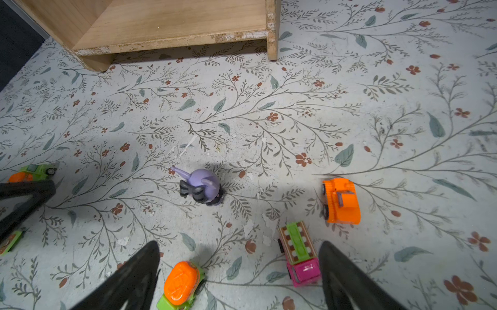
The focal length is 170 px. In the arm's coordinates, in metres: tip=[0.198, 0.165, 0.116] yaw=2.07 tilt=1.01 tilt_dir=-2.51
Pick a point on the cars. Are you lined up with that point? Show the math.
Cars: pixel (340, 199)
Going straight down, the gripper lands at: (258, 253)
Offset right in the image ≈ 0.084 m
Offset up in the image ≈ 0.042 m
Image right, in the arm's axes = (cos(yaw), sin(yaw)) = (cos(2.07), sin(2.07)) = (-0.479, 0.878)
Image up, in the arm's axes = (-sin(yaw), cos(yaw)) = (-0.878, -0.479)
Move = offset right * image right + offset up * image up = 0.084 * (-0.479, 0.878) + 0.042 * (-0.878, -0.479) = (-0.077, 0.054) m
New position = tip + move = (0.198, 0.165) + (-0.077, 0.054) = (0.121, 0.219) m
Length of the move = sqrt((-0.077)^2 + 0.054^2) = 0.094 m
Lined up (within 0.02 m)? 0.094 >= 0.02, so no
